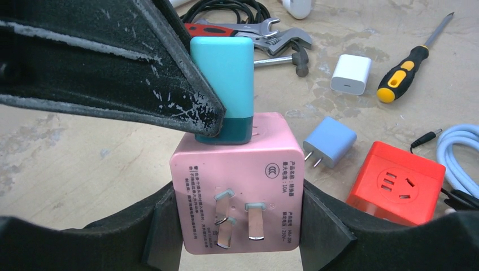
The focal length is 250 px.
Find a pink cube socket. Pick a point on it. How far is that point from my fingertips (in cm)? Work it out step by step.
Where the fingertips would meet: pixel (240, 182), depth ≈ 14.8 cm
Pink cube socket: pixel (238, 180), depth ≈ 11.5 cm
Forward = object depth - fingertip depth = 11.5 - 14.8 = -3.3 cm
Right of the fingertips ≈ -0.1 cm
Down from the fingertips ≈ -0.7 cm
Straight-line distance = √(forward² + right² + down²) = √((-3.3)² + (-0.1)² + (-0.7)²) = 3.4 cm
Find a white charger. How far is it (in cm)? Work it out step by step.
Position in the image: (353, 66)
Edges: (346, 92), (355, 55)
Size in the image = √((355 - 346)² + (92 - 55)²) = 38 px
Actual size ≈ 4.9 cm
Distance from the camera = focal length · actual size / size in the image = 250 · 4.9 / 38 = 32.2 cm
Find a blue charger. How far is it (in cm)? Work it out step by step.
Position in the image: (328, 143)
Edges: (315, 158), (343, 125)
Size in the image = √((343 - 315)² + (158 - 125)²) = 43 px
Actual size ≈ 4.8 cm
Distance from the camera = focal length · actual size / size in the image = 250 · 4.8 / 43 = 27.9 cm
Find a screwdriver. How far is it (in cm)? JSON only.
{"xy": [395, 84], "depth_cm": 28.4}
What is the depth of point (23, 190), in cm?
34.6
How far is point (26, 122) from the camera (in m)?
0.42
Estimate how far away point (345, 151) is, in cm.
26.4
